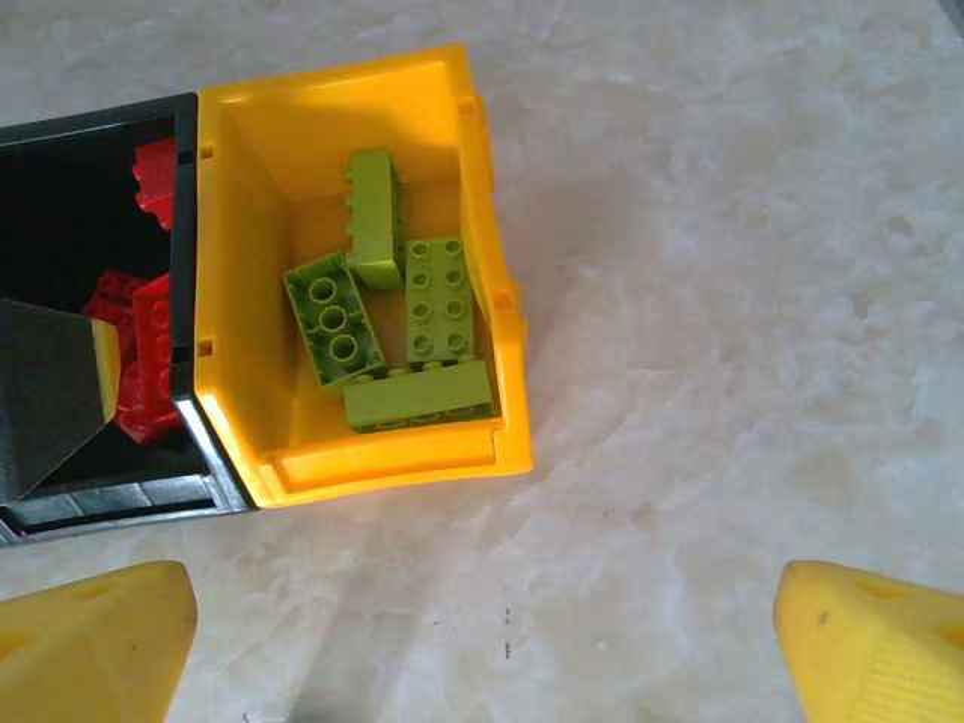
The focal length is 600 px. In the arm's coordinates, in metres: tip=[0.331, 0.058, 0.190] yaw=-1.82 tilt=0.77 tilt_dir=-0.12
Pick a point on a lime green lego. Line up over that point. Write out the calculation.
Lime green lego: pixel (323, 292)
Where the gripper would land: (532, 571)
Error right in the picture ≈ -0.099 m
Error up in the picture ≈ 0.130 m
Picture right, in the arm's axes = (cos(yaw), sin(yaw)) = (cos(-1.82), sin(-1.82)) = (-0.247, -0.969)
Picture up, in the arm's axes = (-sin(yaw), cos(yaw)) = (0.969, -0.247)
Move = error right × picture right + error up × picture up = -0.099 × (-0.247, -0.969) + 0.130 × (0.969, -0.247) = (0.150, 0.064) m
New position = tip + move = (0.331, 0.058) + (0.150, 0.064) = (0.481, 0.122) m
Length of the move = √(0.150² + 0.064²) = 0.163 m
Lined up before the move (within 0.02 m)? 0.163 ≥ 0.02, so no
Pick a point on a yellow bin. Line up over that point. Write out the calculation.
Yellow bin: pixel (279, 139)
Where the gripper would land: (532, 571)
Error right in the picture ≈ -0.111 m
Error up in the picture ≈ 0.193 m
Picture right, in the arm's axes = (cos(yaw), sin(yaw)) = (cos(-1.82), sin(-1.82)) = (-0.247, -0.969)
Picture up, in the arm's axes = (-sin(yaw), cos(yaw)) = (0.969, -0.247)
Move = error right × picture right + error up × picture up = -0.111 × (-0.247, -0.969) + 0.193 × (0.969, -0.247) = (0.214, 0.060) m
New position = tip + move = (0.331, 0.058) + (0.214, 0.060) = (0.545, 0.118) m
Length of the move = √(0.214² + 0.060²) = 0.222 m
Lined up before the move (within 0.02 m)? 0.222 ≥ 0.02, so no
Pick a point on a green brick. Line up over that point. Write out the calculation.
Green brick: pixel (437, 395)
Where the gripper would land: (532, 571)
Error right in the picture ≈ -0.038 m
Error up in the picture ≈ 0.072 m
Picture right, in the arm's axes = (cos(yaw), sin(yaw)) = (cos(-1.82), sin(-1.82)) = (-0.247, -0.969)
Picture up, in the arm's axes = (-sin(yaw), cos(yaw)) = (0.969, -0.247)
Move = error right × picture right + error up × picture up = -0.038 × (-0.247, -0.969) + 0.072 × (0.969, -0.247) = (0.079, 0.019) m
New position = tip + move = (0.331, 0.058) + (0.079, 0.019) = (0.410, 0.077) m
Length of the move = √(0.079² + 0.019²) = 0.081 m
Lined up before the move (within 0.02 m)? 0.081 ≥ 0.02, so no
